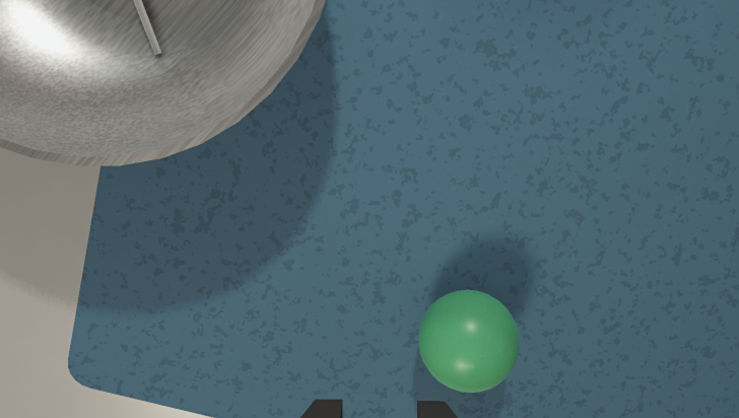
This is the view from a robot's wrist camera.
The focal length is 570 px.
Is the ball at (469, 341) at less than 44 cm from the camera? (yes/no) Yes.
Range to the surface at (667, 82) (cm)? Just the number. 23.9
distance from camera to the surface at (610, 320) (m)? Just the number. 0.268
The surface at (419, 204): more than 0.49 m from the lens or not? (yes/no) No.
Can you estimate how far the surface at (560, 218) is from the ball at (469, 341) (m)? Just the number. 0.072
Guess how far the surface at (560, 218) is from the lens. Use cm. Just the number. 25.5
